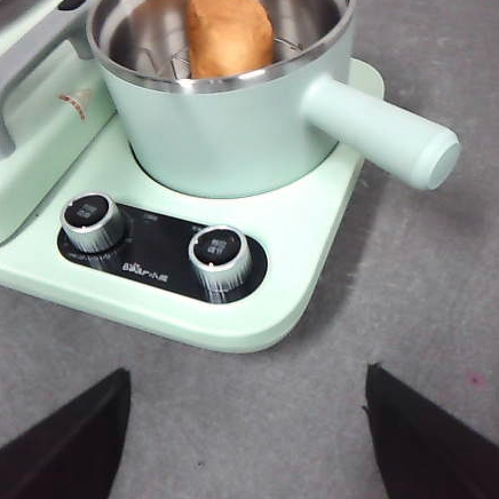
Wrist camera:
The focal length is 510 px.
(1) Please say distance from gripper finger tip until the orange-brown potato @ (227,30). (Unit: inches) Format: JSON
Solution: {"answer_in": 9.3}
